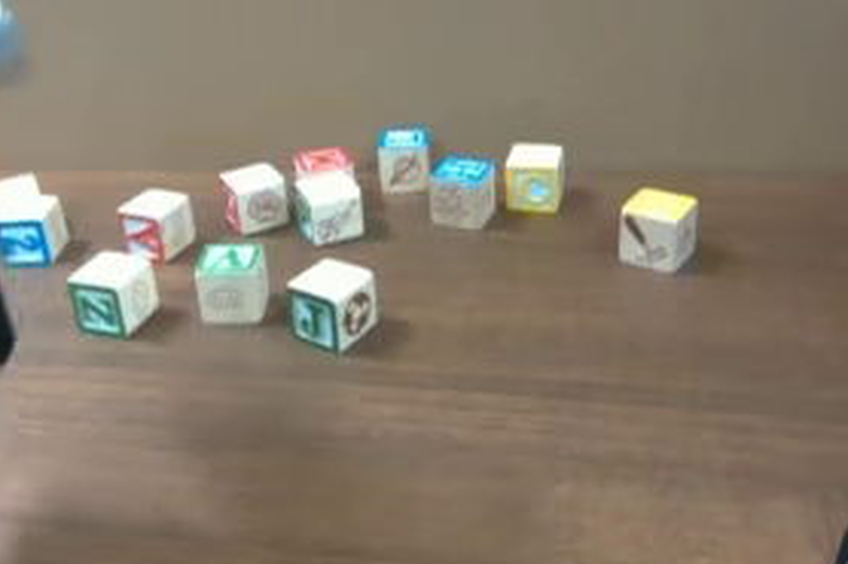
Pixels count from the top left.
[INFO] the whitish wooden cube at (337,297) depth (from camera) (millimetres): 454
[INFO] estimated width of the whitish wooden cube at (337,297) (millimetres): 40
